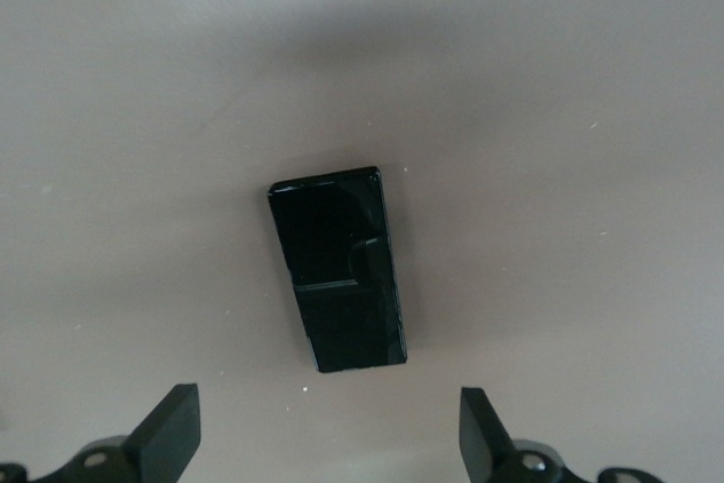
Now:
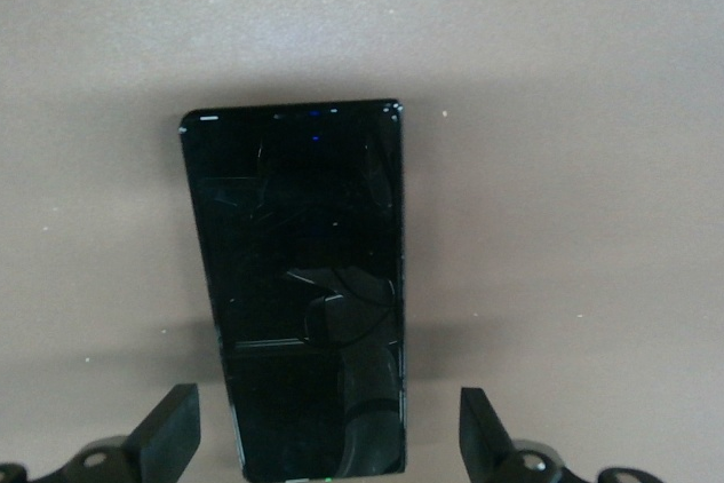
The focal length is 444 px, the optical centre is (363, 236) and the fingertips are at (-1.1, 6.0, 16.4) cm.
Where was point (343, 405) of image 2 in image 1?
[386, 330]
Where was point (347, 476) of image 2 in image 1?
[378, 365]
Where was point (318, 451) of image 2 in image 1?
[359, 352]
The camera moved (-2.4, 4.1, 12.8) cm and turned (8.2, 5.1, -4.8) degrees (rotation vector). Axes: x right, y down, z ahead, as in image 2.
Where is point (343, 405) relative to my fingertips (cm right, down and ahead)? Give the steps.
In image 1: (386, 330)
Lens distortion: small
With the camera's turn undone = (386, 330) rotated by (-8.2, -5.1, 4.8) degrees = (336, 399)
Parallax in x = 336 - 343 = -7 px, too small to triangulate
Depth: about 18.0 cm
Right of the camera = (x - centre x) * depth / focal length = (343 - 363) * 18.0 / 444 = -0.8 cm
Down from the camera = (y - centre y) * depth / focal length = (405 - 236) * 18.0 / 444 = 6.9 cm
Offset = (right, down, depth) - fingertips = (-0.8, 6.9, 18.0) - (-1.1, 6.0, 16.4) = (0.3, 0.9, 1.6) cm
If I closed now, would that point be between the fingertips? no
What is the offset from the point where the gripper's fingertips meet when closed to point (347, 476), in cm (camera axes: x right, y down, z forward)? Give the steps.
In image 1: (378, 365)
Lens distortion: small
With the camera's turn undone = (378, 365) rotated by (-8.2, -5.1, 4.8) degrees = (324, 437)
Parallax in y = 437 - 476 = -39 px
Pixels from centre = 437 - 236 = 201 px
Depth = (focal length * move down - pixels from centre * move ahead) / parallax = (444 * 4.1 - 201 * 12.8) / (-39) = (1820.4 - 2572.8) / (-39) = -752.4 / (-39) = 19.3 cm
Right of the camera = (x - centre x) * depth / focal length = (347 - 363) * 19.3 / 444 = -0.7 cm
Down from the camera = (y - centre y) * depth / focal length = (476 - 236) * 19.3 / 444 = 10.4 cm
Offset = (right, down, depth) - fingertips = (-0.7, 10.4, 19.3) - (-1.1, 6.0, 16.4) = (0.4, 4.4, 2.9) cm
If I closed now, would that point be between the fingertips? no
